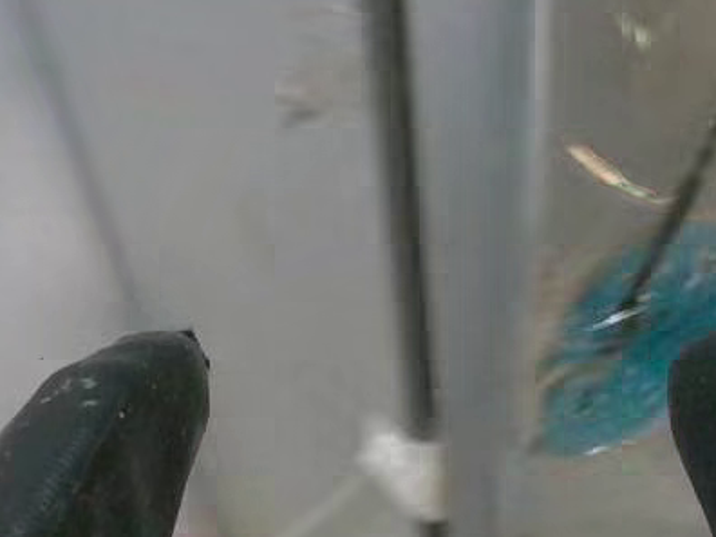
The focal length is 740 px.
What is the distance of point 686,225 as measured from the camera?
0.180m

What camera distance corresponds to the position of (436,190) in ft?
0.595

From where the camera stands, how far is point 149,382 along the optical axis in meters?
0.080

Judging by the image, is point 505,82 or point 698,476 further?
point 505,82

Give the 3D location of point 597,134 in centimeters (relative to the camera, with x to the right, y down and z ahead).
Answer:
(4.9, -2.8, 15.2)

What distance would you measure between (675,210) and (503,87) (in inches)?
2.27

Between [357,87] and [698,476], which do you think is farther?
[357,87]

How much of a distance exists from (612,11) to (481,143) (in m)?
0.037

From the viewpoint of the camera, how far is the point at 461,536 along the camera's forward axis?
0.244 meters

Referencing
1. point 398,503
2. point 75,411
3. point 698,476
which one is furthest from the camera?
point 398,503

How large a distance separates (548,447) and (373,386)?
7.5 centimetres

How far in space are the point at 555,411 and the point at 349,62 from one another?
0.106 m

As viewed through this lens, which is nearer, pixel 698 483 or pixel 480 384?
pixel 698 483

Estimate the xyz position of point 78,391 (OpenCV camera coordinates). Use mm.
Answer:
(-28, 12, 75)

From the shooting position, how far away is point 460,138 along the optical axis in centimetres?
16.7

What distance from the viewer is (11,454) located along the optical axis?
0.066 metres

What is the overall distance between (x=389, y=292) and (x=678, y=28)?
10.6 centimetres

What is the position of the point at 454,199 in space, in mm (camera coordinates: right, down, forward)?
(23, -16, 177)

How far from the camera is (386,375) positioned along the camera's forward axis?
0.796 ft

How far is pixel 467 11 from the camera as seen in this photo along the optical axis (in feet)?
0.494

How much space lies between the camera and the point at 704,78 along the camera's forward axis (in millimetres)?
159

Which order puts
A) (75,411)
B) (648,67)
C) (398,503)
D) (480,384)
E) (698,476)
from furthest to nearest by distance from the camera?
(398,503) > (480,384) > (648,67) > (698,476) > (75,411)

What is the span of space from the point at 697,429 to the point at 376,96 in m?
0.121
